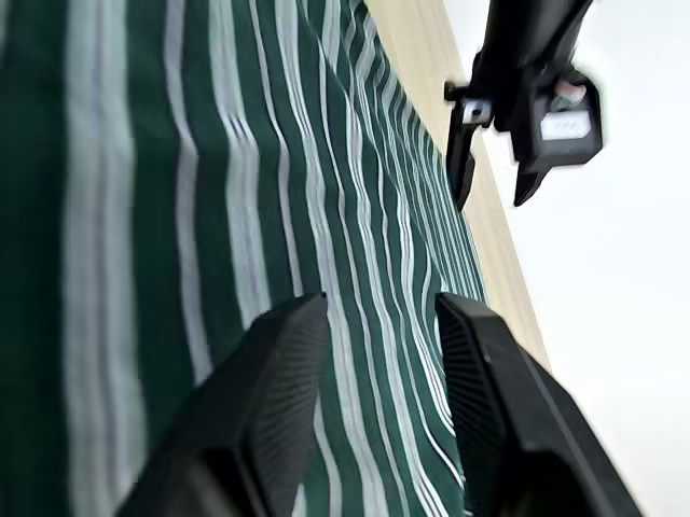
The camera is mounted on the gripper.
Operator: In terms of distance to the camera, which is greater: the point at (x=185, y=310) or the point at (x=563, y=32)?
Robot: the point at (x=563, y=32)
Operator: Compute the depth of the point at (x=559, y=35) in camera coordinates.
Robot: 6.5 inches
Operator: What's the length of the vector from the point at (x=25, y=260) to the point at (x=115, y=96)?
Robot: 2.2 inches
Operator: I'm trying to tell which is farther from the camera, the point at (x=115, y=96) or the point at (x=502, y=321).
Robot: the point at (x=115, y=96)
